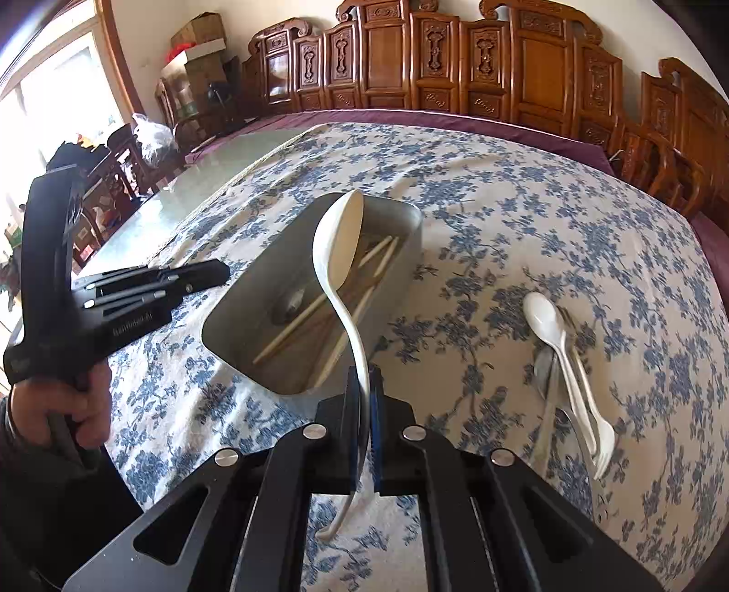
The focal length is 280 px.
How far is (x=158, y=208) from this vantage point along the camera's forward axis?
55.4cm

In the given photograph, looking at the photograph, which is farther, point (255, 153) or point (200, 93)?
point (200, 93)

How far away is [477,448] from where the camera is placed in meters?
0.17

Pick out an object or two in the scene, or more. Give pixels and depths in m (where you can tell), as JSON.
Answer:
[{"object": "white spoon", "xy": [544, 315], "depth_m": 0.202}, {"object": "tray", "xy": [228, 319], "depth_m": 0.226}, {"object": "metal utensil", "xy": [546, 365], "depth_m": 0.192}, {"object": "white fork", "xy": [604, 438]}]

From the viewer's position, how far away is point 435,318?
240 millimetres

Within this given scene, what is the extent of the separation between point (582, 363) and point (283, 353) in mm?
266

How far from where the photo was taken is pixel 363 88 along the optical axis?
3.655 feet

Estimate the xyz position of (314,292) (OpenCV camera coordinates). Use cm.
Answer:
(-5.0, -0.4, 27.7)

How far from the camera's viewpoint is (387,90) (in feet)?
3.52

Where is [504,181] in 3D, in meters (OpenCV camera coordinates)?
(0.215, -0.178, 0.372)

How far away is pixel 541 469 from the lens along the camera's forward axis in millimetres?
142

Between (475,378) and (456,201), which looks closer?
(475,378)

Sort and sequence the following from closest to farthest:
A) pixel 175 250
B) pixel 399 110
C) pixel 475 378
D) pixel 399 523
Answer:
1. pixel 399 523
2. pixel 475 378
3. pixel 175 250
4. pixel 399 110

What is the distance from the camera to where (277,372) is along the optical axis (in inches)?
8.95

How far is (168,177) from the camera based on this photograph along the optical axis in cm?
133.2

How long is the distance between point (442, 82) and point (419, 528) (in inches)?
54.00

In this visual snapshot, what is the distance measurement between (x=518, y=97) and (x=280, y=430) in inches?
50.80

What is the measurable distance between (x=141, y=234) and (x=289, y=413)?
0.57 m
